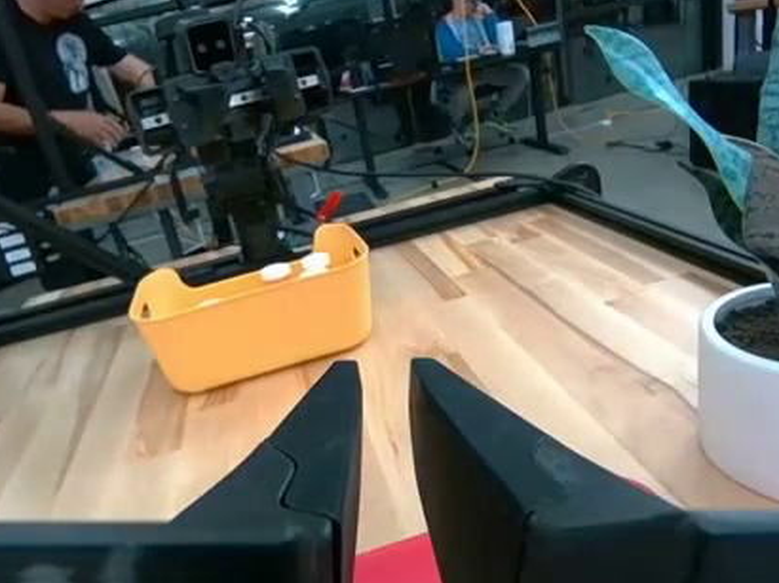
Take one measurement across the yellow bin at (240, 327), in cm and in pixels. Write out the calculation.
Actual size ≈ 18.1 cm
Edge pixels: (145, 339), (369, 279)
Size in pixels = √((369 − 145)² + (339 − 279)²) = 232 px
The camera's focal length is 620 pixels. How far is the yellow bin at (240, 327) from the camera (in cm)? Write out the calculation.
Distance from the camera = focal length × actual size ÷ size in pixels = 620 × 18.1 ÷ 232 = 48.4 cm
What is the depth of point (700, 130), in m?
0.27
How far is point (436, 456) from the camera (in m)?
0.09
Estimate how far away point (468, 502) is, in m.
0.08
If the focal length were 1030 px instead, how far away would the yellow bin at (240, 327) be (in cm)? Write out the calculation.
Distance from the camera = focal length × actual size ÷ size in pixels = 1030 × 18.1 ÷ 232 = 80.4 cm
